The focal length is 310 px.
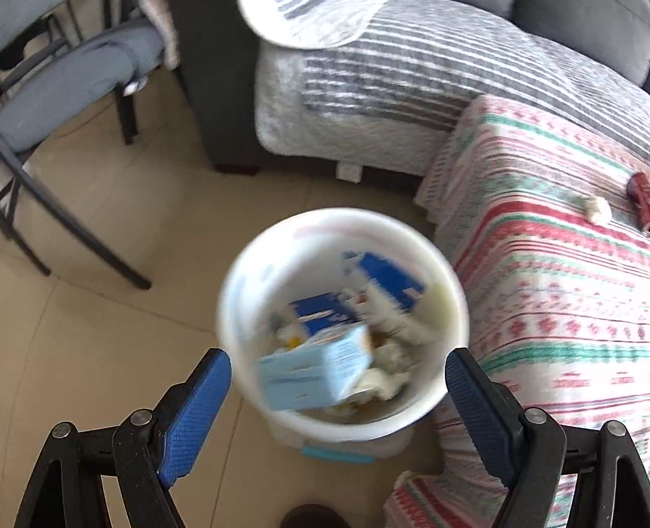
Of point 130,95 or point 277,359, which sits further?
point 130,95

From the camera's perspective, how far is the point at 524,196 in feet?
0.949

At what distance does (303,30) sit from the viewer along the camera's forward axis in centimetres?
42.6

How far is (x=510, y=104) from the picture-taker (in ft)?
1.258

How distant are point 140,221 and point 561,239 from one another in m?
0.866

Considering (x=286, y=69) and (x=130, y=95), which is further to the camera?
(x=130, y=95)

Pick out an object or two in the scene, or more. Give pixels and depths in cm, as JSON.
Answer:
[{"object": "white bin", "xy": [444, 292], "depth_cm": 25.9}]

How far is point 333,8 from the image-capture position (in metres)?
0.447

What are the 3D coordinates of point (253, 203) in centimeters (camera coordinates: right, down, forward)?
(-17.4, -14.5, 73.4)

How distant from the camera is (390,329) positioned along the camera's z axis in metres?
0.286

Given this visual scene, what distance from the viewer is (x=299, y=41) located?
0.422m

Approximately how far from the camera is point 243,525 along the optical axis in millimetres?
383

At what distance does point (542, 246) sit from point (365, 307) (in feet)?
0.624

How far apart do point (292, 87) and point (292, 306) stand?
1.273 feet

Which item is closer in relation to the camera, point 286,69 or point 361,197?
point 286,69

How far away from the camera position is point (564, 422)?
0.167 metres

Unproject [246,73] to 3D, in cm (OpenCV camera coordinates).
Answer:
(-15.7, -36.8, 51.4)

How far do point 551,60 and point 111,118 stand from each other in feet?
5.147
